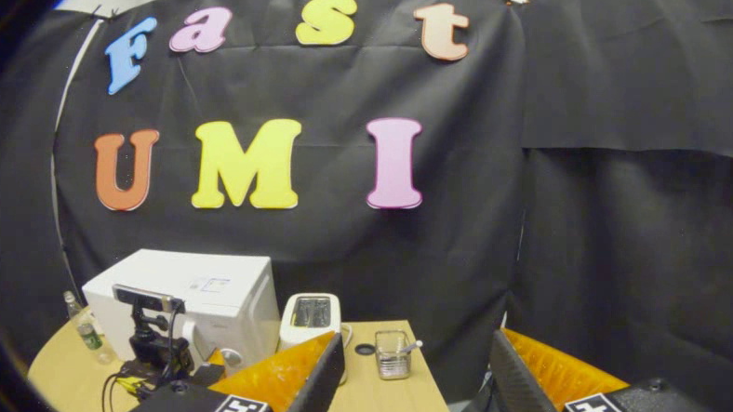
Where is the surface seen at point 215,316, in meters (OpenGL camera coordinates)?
(-0.274, -0.213, -0.448)

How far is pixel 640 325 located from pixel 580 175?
1.744 ft

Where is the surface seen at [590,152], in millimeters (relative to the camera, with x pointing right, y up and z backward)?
(644, 193, -686)

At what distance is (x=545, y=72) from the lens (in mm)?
827

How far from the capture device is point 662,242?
1.442 feet

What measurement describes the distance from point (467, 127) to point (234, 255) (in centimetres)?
93.3

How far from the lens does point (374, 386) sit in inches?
22.31

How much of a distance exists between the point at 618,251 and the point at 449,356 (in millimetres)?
820

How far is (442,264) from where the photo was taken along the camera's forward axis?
3.288 feet

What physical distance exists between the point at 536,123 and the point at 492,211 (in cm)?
40.1

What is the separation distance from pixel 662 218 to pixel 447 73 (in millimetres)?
860

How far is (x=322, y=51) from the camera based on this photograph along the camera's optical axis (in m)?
0.907

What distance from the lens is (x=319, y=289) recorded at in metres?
0.967

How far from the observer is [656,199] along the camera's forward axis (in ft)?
1.524

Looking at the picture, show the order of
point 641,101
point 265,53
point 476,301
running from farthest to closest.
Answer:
point 476,301, point 265,53, point 641,101

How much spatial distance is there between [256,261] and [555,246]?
90.2 cm

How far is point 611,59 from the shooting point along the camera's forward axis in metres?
0.537

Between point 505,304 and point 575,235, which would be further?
point 505,304

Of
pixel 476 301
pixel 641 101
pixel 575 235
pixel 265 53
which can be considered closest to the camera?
pixel 641 101

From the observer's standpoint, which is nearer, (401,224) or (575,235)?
(575,235)

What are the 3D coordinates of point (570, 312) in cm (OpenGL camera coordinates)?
(63.0, -37.9, -72.2)

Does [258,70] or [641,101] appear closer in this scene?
[641,101]

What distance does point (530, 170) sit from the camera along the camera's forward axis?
959mm
